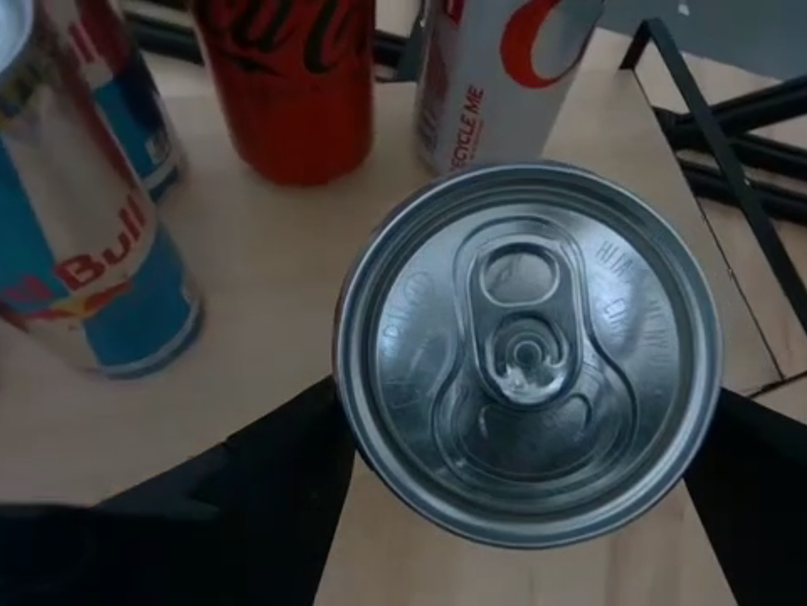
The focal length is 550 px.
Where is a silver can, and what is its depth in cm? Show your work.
Position in the image: (527, 361)
Endpoints: (335, 356), (720, 356)
Size in the image = 720 - 335 = 385 px
Real size ≈ 5.7 cm
Depth = focal length · real size / size in the image = 550 · 5.7 / 385 = 8.1 cm
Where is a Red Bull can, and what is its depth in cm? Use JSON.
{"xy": [89, 26], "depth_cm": 17.2}
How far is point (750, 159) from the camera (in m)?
0.51
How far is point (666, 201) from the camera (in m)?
0.29
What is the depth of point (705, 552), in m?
0.36
